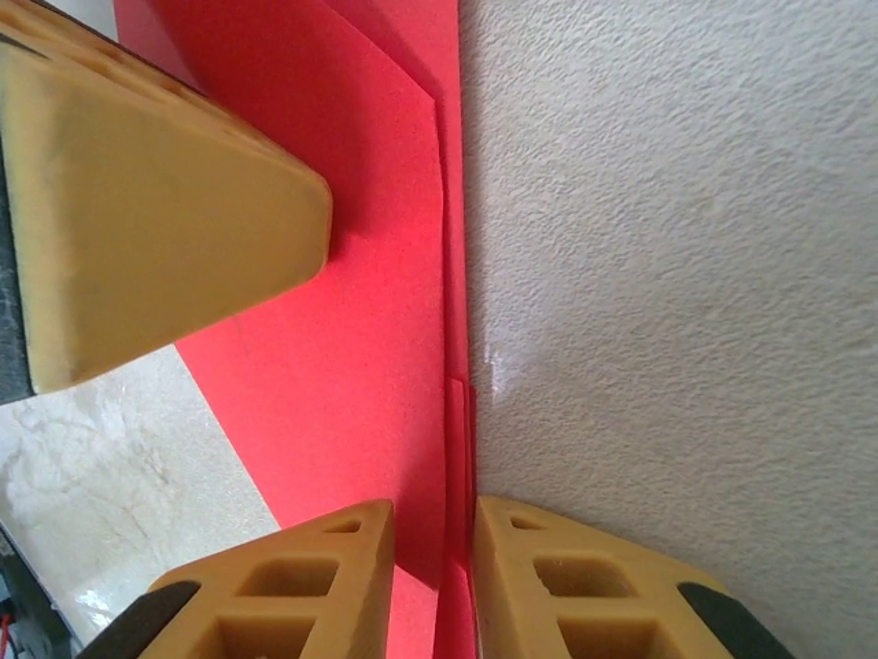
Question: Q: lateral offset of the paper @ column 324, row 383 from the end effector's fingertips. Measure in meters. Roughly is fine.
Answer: Left 0.02 m.

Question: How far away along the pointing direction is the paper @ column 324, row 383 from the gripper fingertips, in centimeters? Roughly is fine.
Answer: 2 cm.

